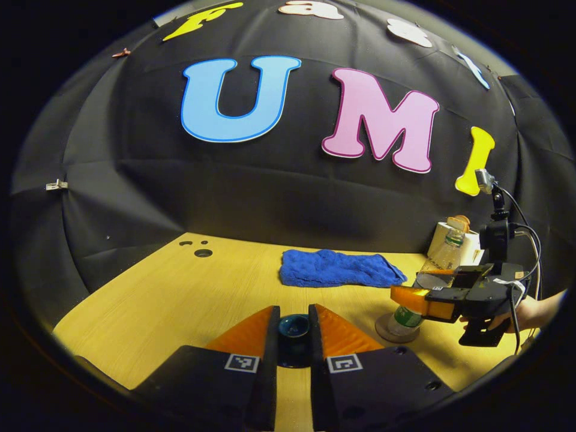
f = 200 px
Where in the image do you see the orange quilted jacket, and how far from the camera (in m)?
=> no orange quilted jacket in this image
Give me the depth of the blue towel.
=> 0.470 m
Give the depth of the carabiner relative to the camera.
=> carabiner not found
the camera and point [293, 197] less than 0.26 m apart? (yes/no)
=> no
